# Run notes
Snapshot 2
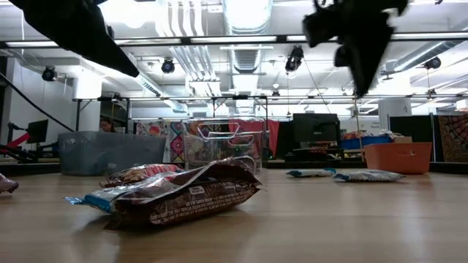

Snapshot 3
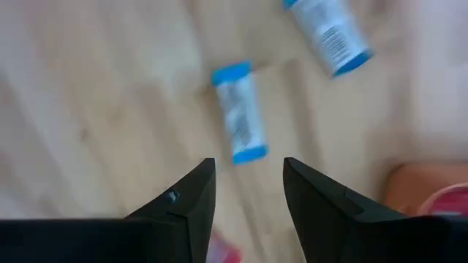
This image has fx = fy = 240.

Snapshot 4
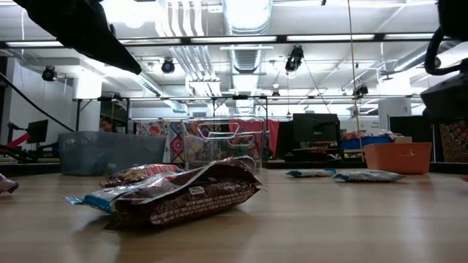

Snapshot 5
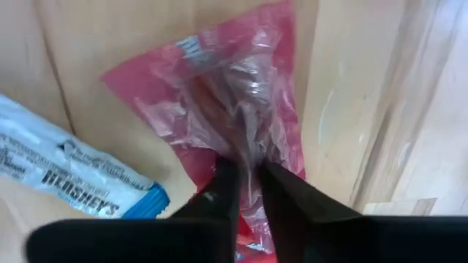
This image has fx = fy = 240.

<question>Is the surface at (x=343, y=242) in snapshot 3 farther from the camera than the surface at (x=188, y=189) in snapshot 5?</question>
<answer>No</answer>
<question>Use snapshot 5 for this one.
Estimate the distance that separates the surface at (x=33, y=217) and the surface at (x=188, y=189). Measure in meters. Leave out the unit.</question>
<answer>0.076</answer>
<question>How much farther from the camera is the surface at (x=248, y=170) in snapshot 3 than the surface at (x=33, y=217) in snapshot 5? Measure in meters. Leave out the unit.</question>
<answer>0.140</answer>
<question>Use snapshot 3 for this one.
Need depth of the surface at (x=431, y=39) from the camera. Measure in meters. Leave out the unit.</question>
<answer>0.214</answer>
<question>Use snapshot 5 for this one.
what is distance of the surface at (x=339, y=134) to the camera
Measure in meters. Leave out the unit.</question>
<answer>0.106</answer>
